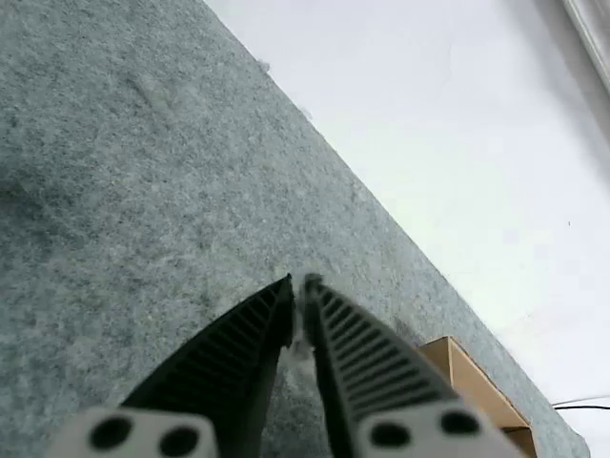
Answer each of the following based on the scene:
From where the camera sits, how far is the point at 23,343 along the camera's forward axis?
6.38 inches

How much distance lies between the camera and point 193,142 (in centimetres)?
29.0

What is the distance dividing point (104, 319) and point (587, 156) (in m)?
0.44

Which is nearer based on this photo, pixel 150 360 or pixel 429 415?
pixel 429 415

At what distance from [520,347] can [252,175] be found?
479 millimetres

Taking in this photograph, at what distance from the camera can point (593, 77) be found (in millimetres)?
376

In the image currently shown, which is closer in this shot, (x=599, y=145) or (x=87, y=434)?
(x=87, y=434)

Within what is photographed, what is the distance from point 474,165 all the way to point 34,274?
0.40 m

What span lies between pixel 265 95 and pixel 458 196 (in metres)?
0.23

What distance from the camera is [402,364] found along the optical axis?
90 mm

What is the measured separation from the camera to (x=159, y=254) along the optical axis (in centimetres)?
22.8

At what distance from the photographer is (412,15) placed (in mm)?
369

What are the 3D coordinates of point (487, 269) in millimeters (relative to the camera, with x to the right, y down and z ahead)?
(223, 46, 525)

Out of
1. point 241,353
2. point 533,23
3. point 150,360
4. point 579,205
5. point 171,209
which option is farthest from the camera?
point 579,205

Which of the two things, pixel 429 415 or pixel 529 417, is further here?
pixel 529 417

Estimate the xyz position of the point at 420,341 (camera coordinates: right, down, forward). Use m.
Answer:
(0.112, 0.105, 0.415)

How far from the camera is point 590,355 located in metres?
0.58

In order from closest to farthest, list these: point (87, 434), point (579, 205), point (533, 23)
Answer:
point (87, 434) < point (533, 23) < point (579, 205)

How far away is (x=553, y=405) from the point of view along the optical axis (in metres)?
0.65

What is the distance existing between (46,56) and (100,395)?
17.8cm

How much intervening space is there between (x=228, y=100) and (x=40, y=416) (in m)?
0.26

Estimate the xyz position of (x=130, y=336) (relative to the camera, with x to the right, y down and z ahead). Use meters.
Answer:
(-0.078, 0.047, 0.195)

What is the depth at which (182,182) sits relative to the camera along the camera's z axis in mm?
266
